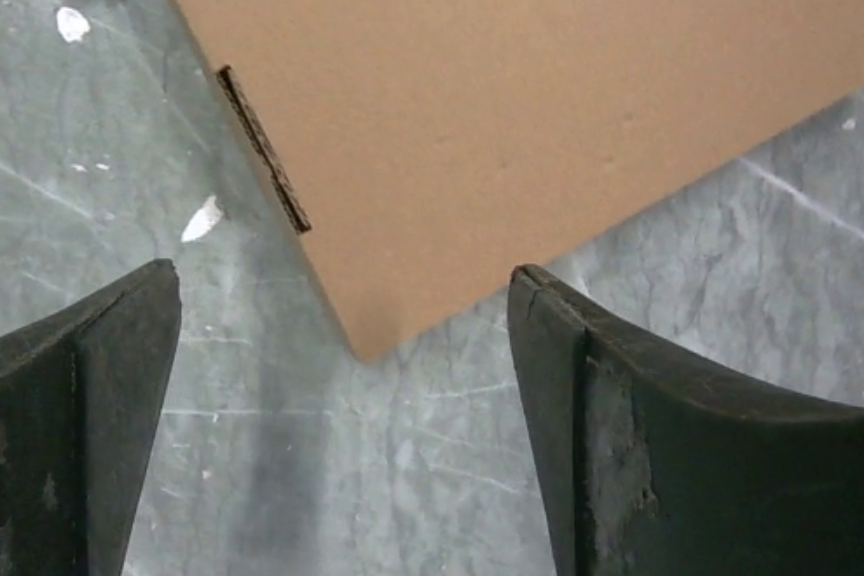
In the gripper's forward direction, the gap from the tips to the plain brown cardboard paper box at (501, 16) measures 8 cm.
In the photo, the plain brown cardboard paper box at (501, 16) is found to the right of the gripper.
